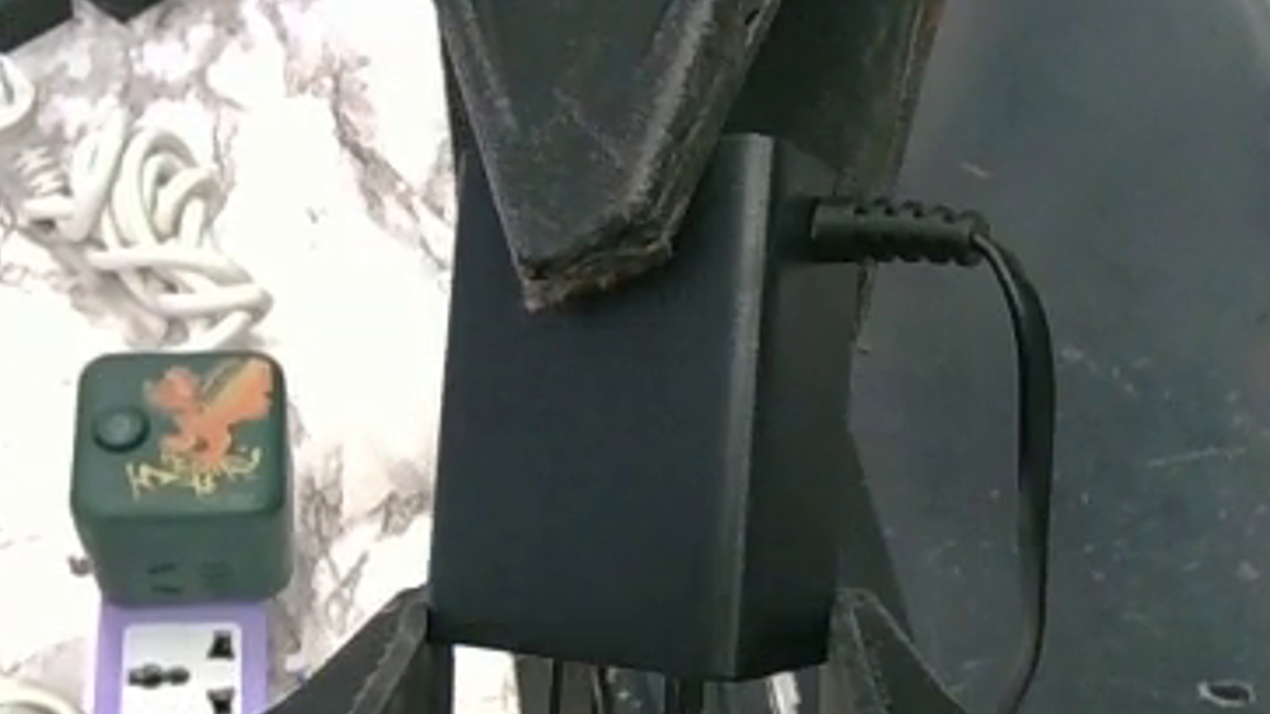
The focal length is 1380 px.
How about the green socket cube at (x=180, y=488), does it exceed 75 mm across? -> no
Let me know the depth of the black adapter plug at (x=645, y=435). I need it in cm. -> 12.3 cm or so.
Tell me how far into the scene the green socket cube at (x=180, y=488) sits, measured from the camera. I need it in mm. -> Estimated at 375 mm.
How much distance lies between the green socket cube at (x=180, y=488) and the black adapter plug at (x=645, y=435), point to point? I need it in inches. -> Around 11.3 in.
